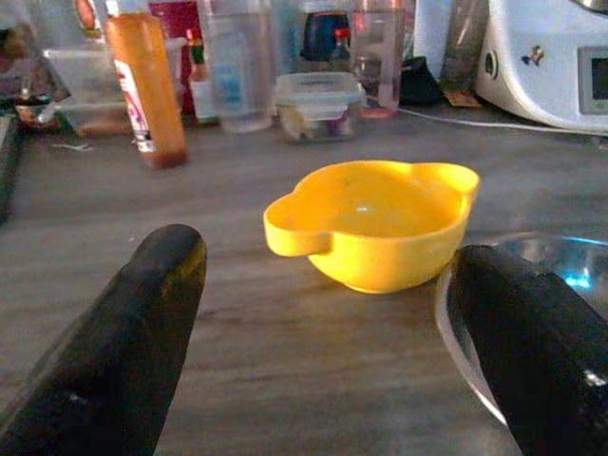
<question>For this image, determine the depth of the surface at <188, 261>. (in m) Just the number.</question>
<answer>0.087</answer>
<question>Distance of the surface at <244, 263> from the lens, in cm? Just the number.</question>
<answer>26.7</answer>
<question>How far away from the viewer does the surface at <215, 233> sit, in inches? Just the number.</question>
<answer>12.0</answer>
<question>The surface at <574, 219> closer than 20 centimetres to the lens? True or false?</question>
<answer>False.</answer>
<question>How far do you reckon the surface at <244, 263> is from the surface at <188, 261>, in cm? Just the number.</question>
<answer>18.1</answer>
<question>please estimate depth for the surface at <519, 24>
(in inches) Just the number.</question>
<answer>17.8</answer>
